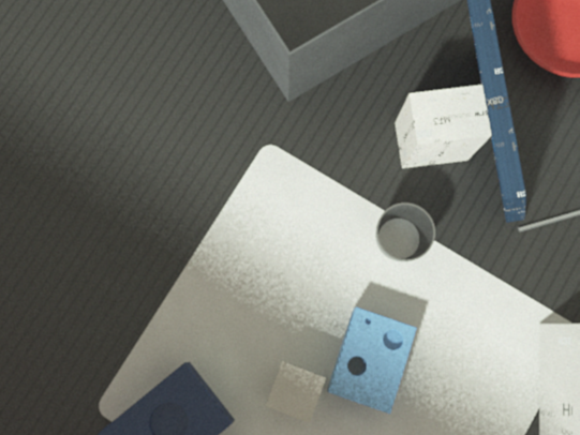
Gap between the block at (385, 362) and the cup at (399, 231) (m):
0.045
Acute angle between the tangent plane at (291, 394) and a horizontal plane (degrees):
0
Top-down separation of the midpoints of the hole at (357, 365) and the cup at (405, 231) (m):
0.112
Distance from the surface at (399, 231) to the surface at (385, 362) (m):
0.111
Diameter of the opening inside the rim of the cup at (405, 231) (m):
0.044
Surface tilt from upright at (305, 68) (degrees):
0
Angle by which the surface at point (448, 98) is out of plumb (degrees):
90
